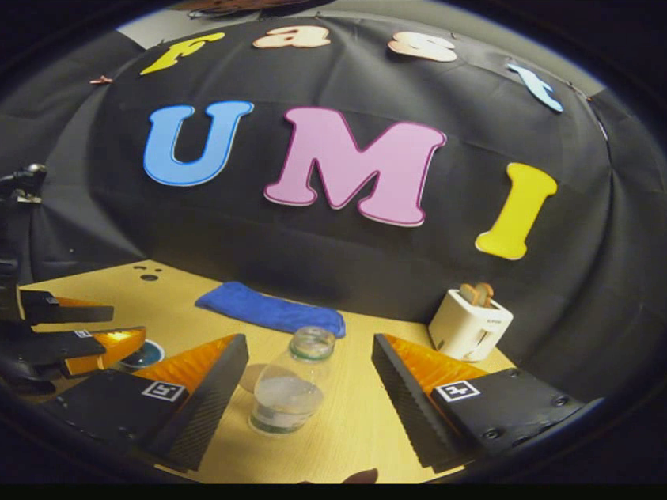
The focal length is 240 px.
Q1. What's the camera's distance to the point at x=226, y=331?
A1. 43.2 centimetres

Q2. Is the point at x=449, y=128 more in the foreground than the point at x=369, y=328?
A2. yes

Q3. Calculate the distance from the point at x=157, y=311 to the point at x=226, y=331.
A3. 17.7 centimetres

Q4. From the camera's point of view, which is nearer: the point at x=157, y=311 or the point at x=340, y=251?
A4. the point at x=157, y=311

